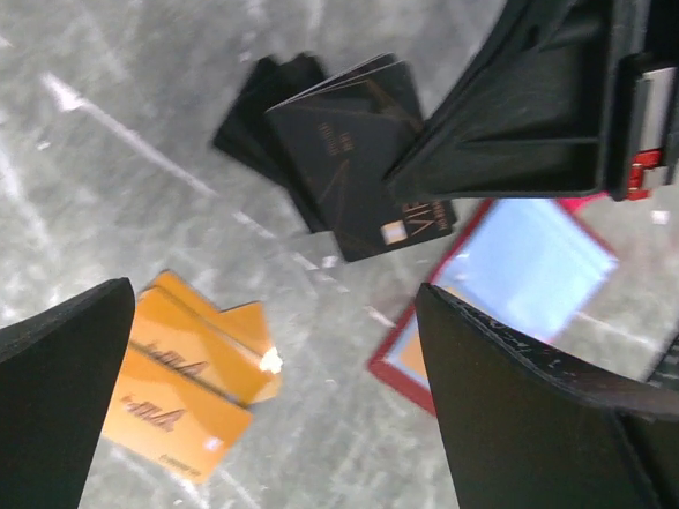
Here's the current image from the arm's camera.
As the image shows it, is the top black card near [349, 151] left or right of the orange cards near [192, 376]?
[A] left [B] right
B

In the image, to move the top black card near [349, 151] to the orange cards near [192, 376], is the direction down or up?
[A] up [B] down
B

